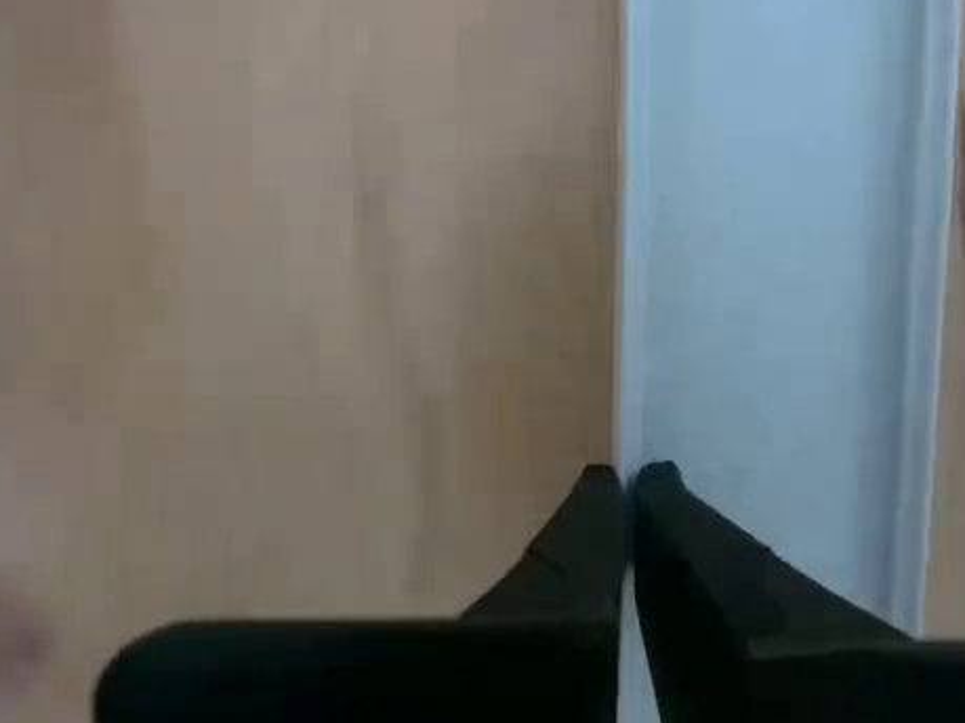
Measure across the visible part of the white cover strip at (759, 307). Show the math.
Real size: about 5.9 cm
Endpoints: (622, 304), (941, 312)
Size in the image = sqrt((941 - 622)^2 + (312 - 304)^2) = 319 px
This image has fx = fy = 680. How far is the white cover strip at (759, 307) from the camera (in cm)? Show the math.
Depth = focal length * real size / size in the image = 680 * 5.9 / 319 = 12.6 cm
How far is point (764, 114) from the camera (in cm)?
11.9
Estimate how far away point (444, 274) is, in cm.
12.0
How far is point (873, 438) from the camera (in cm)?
12.7
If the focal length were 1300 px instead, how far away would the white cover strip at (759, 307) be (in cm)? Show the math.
Depth = focal length * real size / size in the image = 1300 * 5.9 / 319 = 24.0 cm
